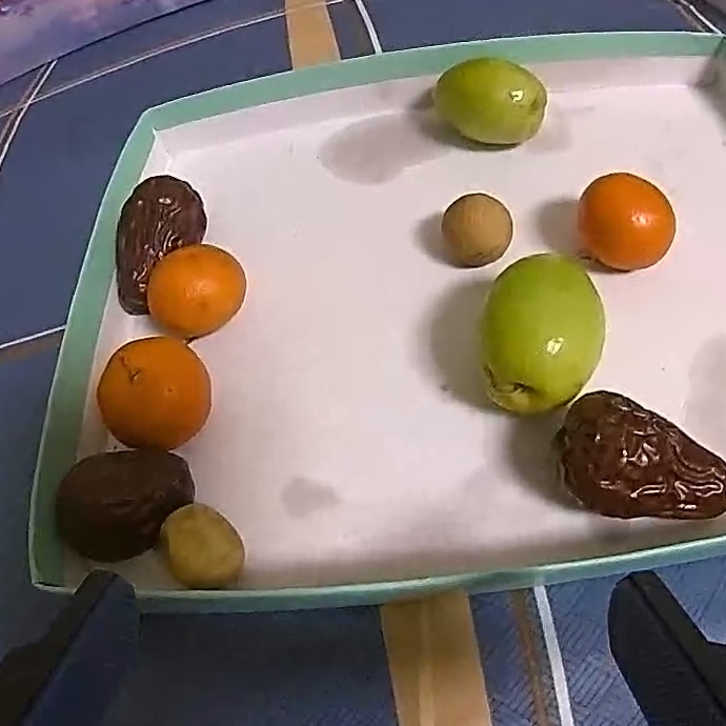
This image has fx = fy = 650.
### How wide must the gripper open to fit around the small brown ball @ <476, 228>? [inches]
That'd be about 1.0 in.

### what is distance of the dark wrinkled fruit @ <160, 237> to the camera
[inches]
The depth is 9.2 in.

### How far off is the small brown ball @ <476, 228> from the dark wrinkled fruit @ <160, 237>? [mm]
roughly 119 mm

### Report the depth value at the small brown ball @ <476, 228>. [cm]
Estimated at 21.5 cm.

